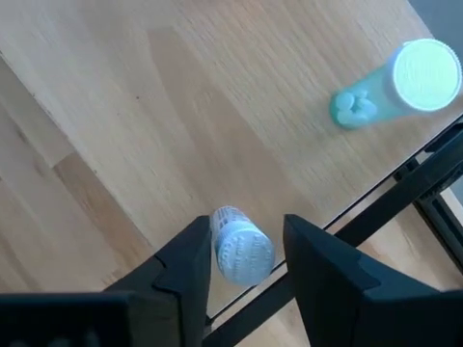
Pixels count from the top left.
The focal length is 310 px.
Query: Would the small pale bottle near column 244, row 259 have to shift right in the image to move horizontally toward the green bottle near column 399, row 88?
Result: Yes
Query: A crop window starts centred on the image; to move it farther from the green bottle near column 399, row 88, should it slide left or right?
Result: Left
